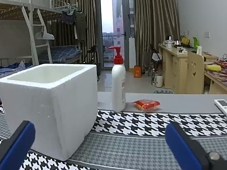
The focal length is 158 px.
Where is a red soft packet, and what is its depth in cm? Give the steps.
Pixel: (146, 104)
Edge pixels: (134, 104), (159, 104)
Apparent size = 159 - 134 = 25 px
Actual size ≈ 8.0 cm
Distance from the camera = focal length · actual size / apparent size = 158 · 8.0 / 25 = 50.6 cm
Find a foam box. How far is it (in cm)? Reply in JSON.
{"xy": [50, 105], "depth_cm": 24.3}
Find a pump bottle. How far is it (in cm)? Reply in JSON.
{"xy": [118, 82], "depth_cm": 45.7}
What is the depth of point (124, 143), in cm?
33.4
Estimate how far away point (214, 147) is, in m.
0.264
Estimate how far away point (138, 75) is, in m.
3.505
